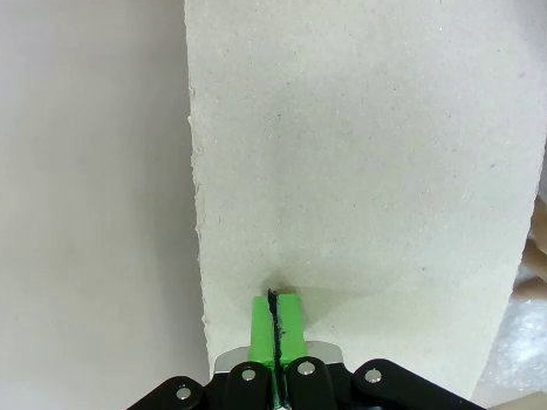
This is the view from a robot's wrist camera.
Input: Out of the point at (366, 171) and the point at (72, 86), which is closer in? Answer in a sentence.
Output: Of the two, the point at (366, 171) and the point at (72, 86), the one nearest the camera is the point at (366, 171).
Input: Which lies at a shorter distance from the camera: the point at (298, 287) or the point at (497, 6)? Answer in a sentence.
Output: Between the point at (298, 287) and the point at (497, 6), the one that comes first in depth is the point at (497, 6).
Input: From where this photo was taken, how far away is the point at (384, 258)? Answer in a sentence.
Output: The point at (384, 258) is at a depth of 13.6 centimetres.
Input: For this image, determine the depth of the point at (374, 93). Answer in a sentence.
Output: The distance from the camera to the point at (374, 93) is 11.4 centimetres.
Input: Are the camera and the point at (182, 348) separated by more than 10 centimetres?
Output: yep
